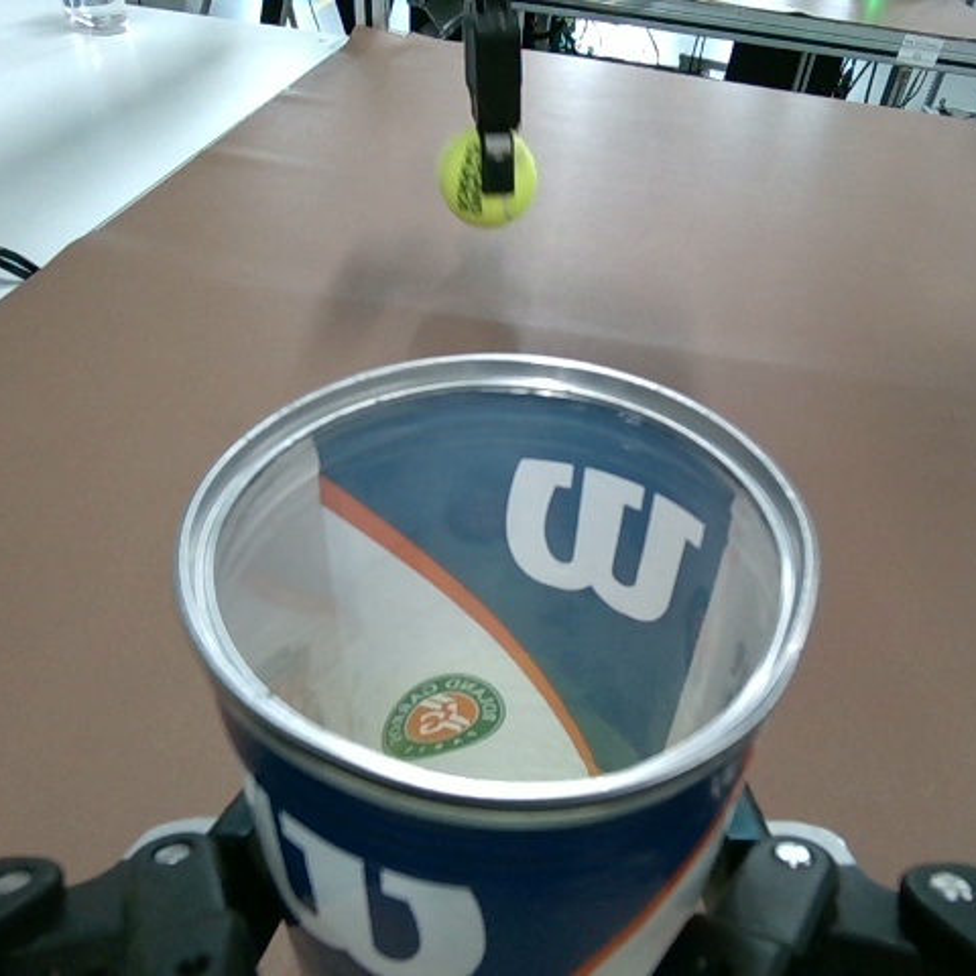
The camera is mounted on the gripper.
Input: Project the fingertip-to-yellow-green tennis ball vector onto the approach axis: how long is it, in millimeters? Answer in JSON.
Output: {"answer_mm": 331}
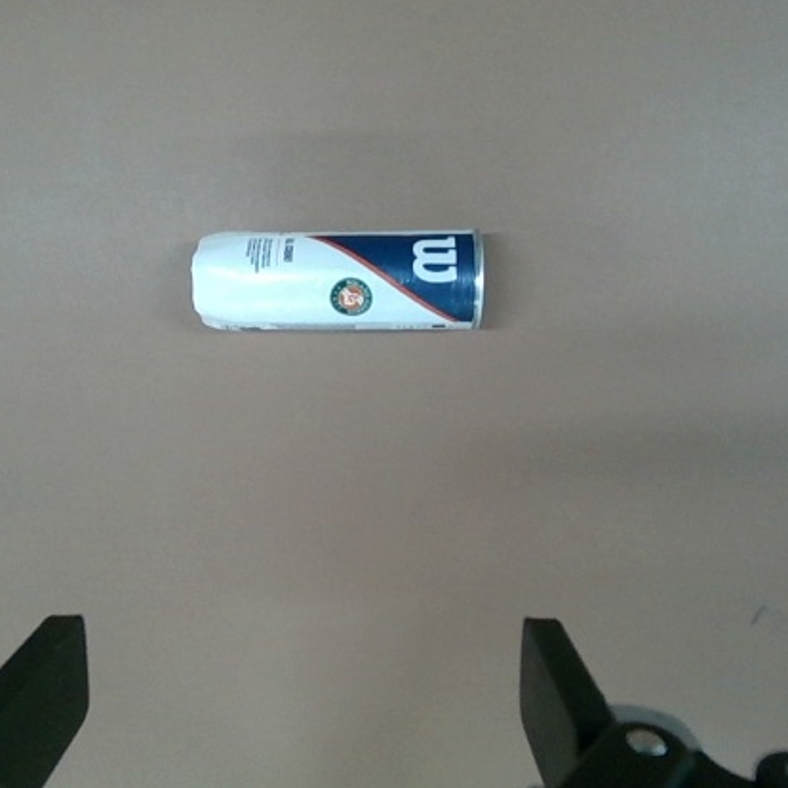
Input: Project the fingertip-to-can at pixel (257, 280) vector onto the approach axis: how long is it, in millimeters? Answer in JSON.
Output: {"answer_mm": 377}
